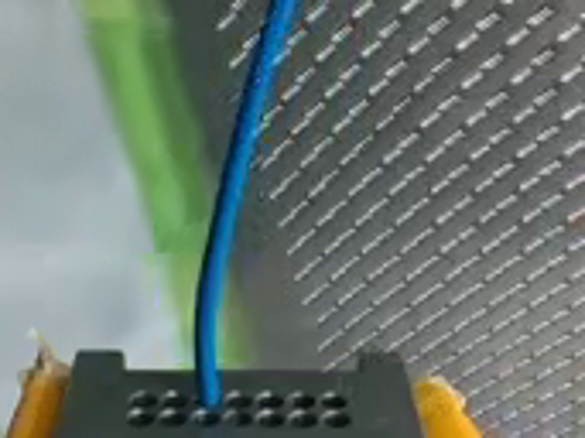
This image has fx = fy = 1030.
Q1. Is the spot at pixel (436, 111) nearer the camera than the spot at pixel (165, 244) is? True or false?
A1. True.

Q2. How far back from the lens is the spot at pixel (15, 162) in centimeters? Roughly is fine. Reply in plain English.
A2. The distance between the lens and the spot at pixel (15, 162) is 54cm.

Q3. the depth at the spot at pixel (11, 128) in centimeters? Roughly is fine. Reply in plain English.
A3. The spot at pixel (11, 128) is at a depth of 52cm.

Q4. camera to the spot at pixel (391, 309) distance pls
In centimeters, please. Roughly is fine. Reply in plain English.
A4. The spot at pixel (391, 309) sits 56cm from the camera.

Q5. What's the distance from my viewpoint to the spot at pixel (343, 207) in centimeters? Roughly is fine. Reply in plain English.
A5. The picture puts the spot at pixel (343, 207) at a depth of 51cm.

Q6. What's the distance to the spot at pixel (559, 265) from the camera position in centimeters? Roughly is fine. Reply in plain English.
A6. The spot at pixel (559, 265) lies at roughly 52cm from the camera.

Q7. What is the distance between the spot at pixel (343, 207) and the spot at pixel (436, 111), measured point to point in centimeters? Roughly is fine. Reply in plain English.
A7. From the spot at pixel (343, 207) to the spot at pixel (436, 111) it is 8cm.

